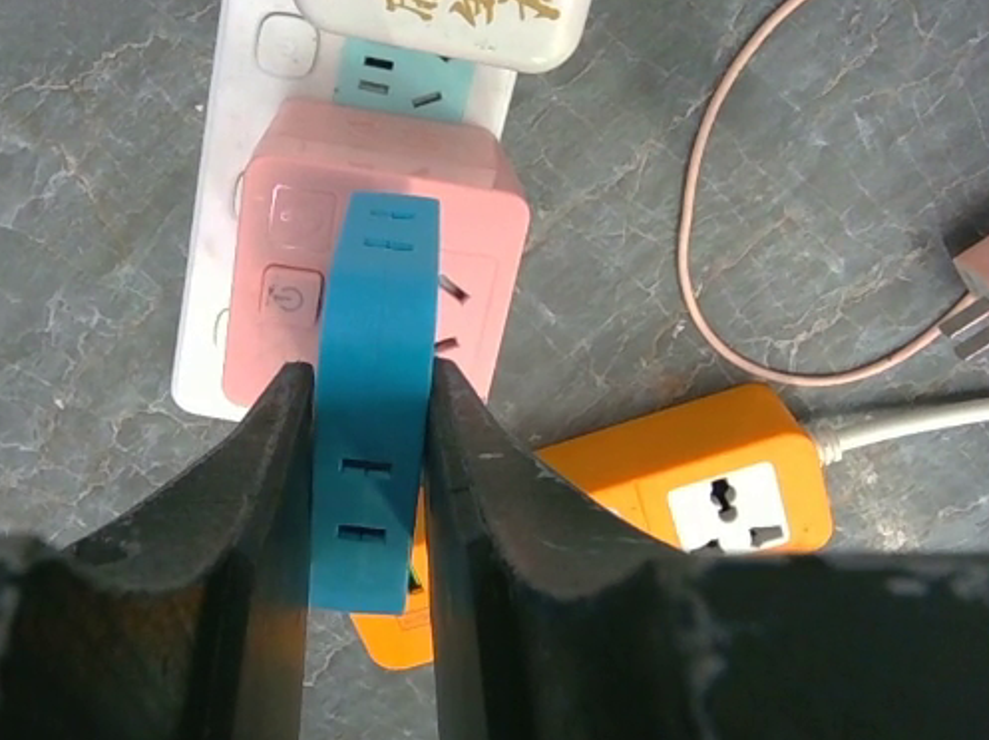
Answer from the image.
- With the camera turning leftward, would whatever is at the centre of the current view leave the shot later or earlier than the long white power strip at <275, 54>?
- earlier
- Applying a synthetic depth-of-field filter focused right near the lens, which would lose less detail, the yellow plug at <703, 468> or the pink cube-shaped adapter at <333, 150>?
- the pink cube-shaped adapter
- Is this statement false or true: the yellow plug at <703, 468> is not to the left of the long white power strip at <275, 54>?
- true
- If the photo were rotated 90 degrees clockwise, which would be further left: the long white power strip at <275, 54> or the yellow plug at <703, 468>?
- the yellow plug
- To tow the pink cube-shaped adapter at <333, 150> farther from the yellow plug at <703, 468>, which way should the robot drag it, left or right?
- left
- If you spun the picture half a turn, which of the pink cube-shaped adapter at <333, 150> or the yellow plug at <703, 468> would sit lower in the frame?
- the pink cube-shaped adapter
